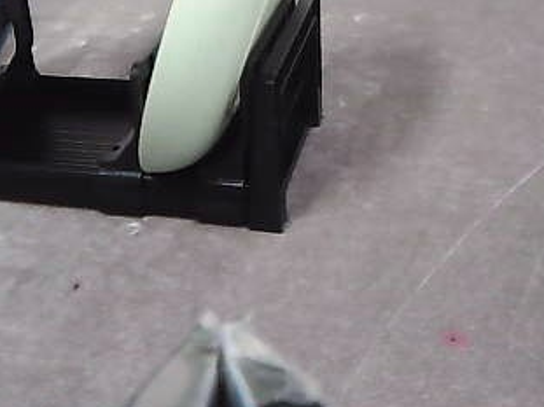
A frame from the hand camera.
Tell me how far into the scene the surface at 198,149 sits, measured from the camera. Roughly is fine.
13 in
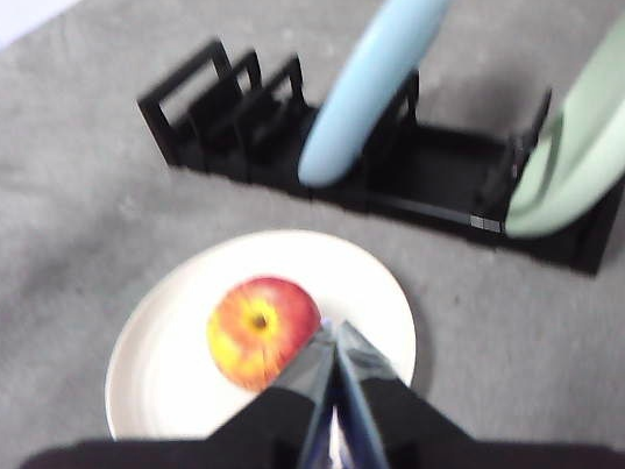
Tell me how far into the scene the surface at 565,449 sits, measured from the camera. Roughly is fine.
2 in
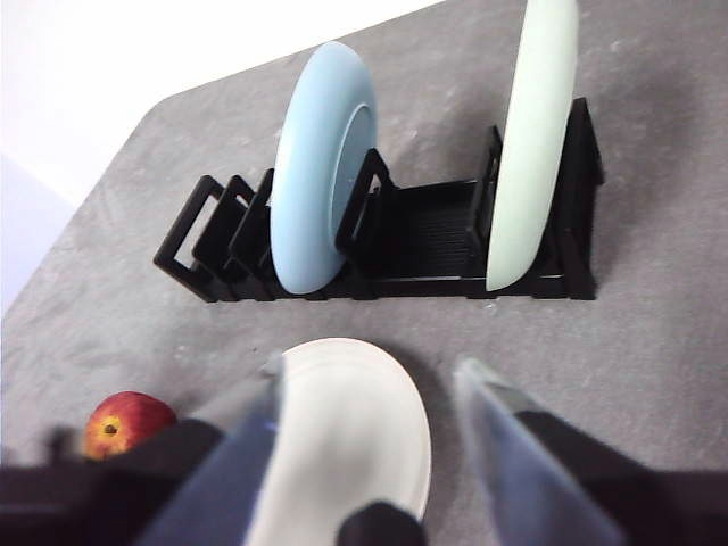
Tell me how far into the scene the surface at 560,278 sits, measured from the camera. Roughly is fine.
14 in
